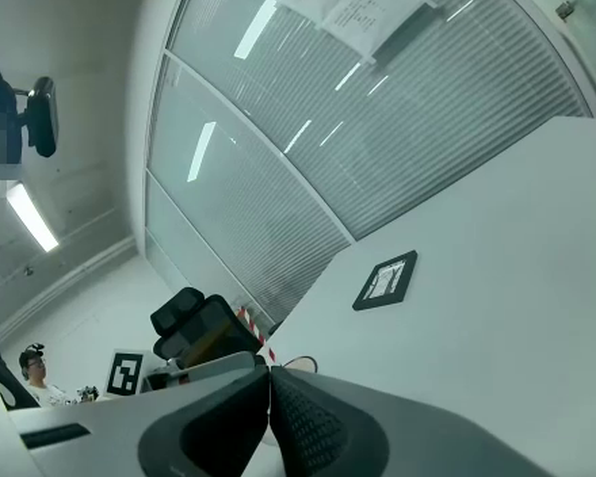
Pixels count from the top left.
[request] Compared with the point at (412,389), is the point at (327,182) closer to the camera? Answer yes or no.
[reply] No
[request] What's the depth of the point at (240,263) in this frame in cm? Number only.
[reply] 154.2
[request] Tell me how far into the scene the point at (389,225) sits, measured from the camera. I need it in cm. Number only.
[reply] 77.7
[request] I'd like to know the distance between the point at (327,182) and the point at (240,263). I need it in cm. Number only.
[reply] 95.6
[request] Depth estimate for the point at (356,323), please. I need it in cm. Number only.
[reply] 37.7
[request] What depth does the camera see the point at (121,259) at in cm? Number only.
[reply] 281.8
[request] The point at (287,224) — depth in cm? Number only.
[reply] 114.1
